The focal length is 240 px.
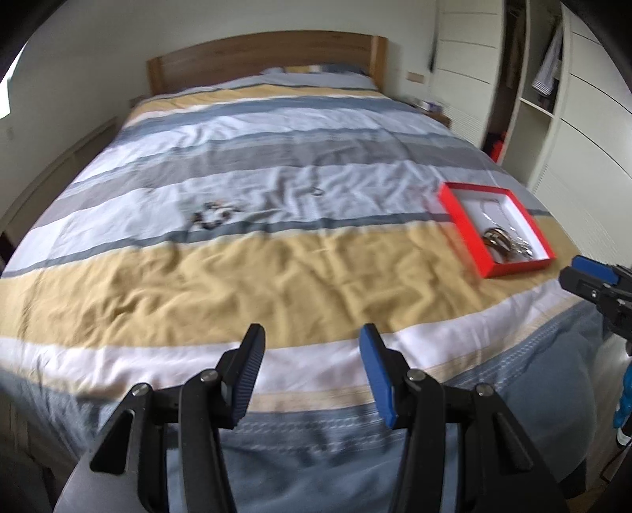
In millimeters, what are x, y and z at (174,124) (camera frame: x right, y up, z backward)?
(-663, 678, -875)

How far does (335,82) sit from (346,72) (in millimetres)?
185

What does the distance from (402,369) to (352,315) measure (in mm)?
184

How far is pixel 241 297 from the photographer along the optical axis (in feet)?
0.88

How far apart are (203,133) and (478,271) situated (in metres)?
0.88

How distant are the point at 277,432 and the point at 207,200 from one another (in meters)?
0.38

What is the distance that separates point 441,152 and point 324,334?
65.5 centimetres

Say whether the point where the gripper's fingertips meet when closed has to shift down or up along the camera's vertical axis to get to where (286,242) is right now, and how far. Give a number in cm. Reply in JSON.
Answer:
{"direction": "up", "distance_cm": 6.7}

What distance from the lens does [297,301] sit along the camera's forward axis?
26.8 cm

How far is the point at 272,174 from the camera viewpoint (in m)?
0.46

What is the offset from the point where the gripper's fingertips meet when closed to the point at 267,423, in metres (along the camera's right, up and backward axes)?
(-0.041, -0.105, -0.050)

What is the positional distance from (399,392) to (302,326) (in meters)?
0.19

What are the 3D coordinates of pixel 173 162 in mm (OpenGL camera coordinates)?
(-376, 278, -533)

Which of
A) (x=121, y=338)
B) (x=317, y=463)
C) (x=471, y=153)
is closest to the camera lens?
(x=317, y=463)

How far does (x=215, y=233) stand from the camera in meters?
0.34

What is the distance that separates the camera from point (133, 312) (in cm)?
24.9

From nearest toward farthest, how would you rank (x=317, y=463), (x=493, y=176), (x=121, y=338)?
1. (x=317, y=463)
2. (x=121, y=338)
3. (x=493, y=176)

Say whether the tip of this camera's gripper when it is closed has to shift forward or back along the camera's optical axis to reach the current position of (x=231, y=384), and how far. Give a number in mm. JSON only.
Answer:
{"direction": "back", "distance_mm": 60}

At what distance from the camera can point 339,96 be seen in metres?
1.11

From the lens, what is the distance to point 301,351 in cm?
23.3

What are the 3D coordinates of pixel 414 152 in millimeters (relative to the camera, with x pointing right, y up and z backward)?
(274, 308, -568)

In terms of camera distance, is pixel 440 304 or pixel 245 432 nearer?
pixel 245 432

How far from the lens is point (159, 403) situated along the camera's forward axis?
6.1 cm

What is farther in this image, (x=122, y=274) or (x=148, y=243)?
(x=148, y=243)

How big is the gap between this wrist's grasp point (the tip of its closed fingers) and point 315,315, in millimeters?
129

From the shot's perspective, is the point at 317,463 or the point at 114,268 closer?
the point at 317,463

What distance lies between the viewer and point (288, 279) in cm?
29.1
